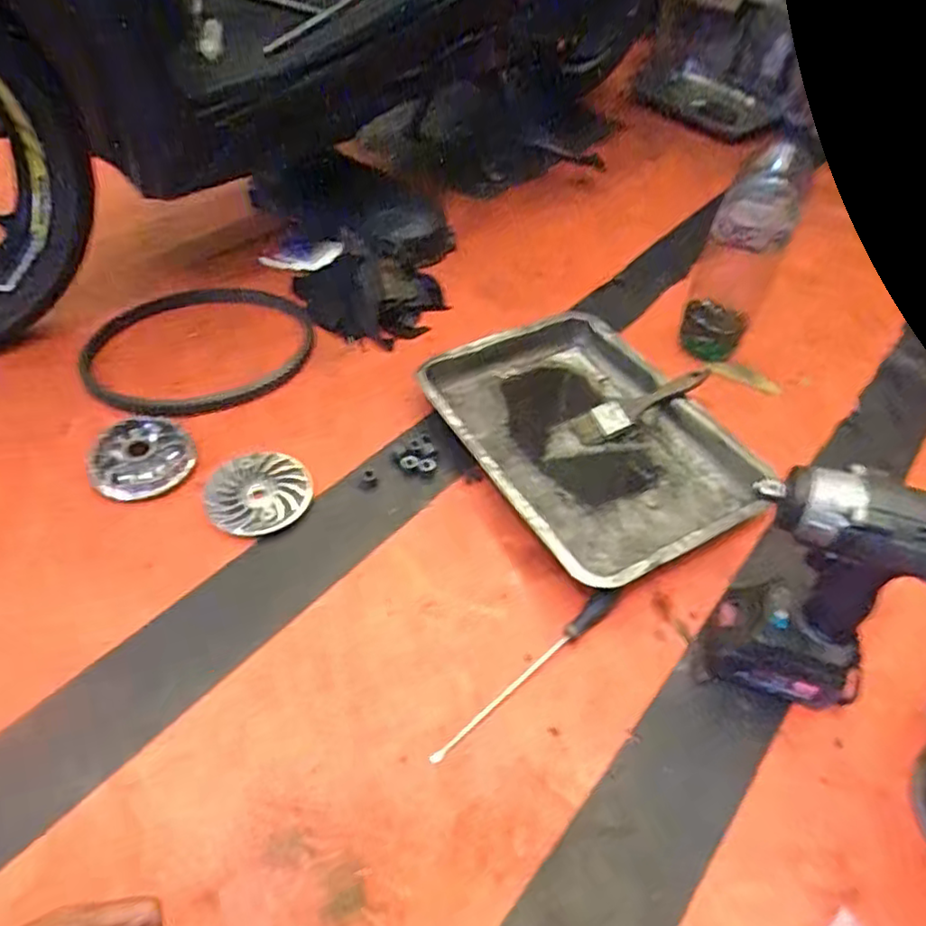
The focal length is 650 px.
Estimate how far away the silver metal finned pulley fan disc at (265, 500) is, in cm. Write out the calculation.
Edges: (202, 494), (314, 494)
Real size ~ 12.3 cm
Size in pixels = 314 - 202 = 112 px
Distance from the camera = focal length * real size / size in pixels = 650 * 12.3 / 112 = 71.4 cm
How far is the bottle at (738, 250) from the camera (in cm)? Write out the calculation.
Edges: (793, 141), (691, 357)
Real size ~ 32.5 cm
Size in pixels = sqrt((793 - 691)**2 + (357 - 141)**2) = 239 px
Distance from the camera = focal length * real size / size in pixels = 650 * 32.5 / 239 = 88.4 cm
